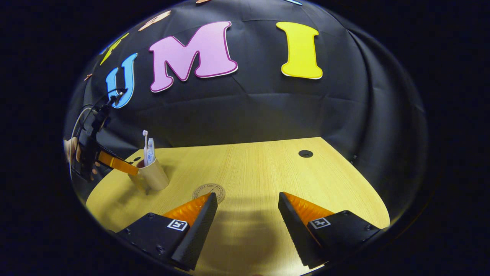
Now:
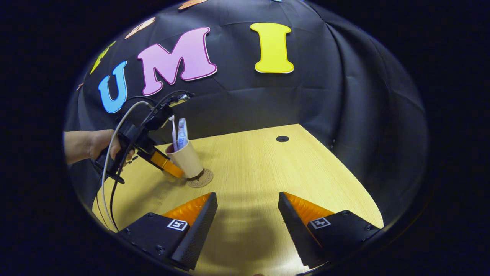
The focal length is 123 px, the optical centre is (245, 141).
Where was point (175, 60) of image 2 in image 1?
[189, 54]
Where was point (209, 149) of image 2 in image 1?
[222, 157]
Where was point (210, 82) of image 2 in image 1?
[228, 81]
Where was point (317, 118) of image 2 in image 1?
[340, 131]
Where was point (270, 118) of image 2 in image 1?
[292, 128]
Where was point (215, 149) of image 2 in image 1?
[228, 158]
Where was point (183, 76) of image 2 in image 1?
[197, 72]
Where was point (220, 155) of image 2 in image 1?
[233, 168]
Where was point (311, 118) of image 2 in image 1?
[334, 131]
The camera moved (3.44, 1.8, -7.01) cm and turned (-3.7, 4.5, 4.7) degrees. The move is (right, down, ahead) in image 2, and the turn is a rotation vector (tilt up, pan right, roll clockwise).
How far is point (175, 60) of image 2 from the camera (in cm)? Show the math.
In image 1: (189, 54)
Lens distortion: too large to triangulate
Depth by eye ≈ 33.4 cm
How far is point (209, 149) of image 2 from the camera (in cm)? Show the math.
In image 1: (222, 157)
Lens distortion: small
Corrected for the turn = (222, 157) rotated by (3.7, -4.5, -4.7) degrees = (213, 151)
Disparity in x = 213 − 209 = 4 px, too small to triangulate
Depth by eye ≈ 52.9 cm
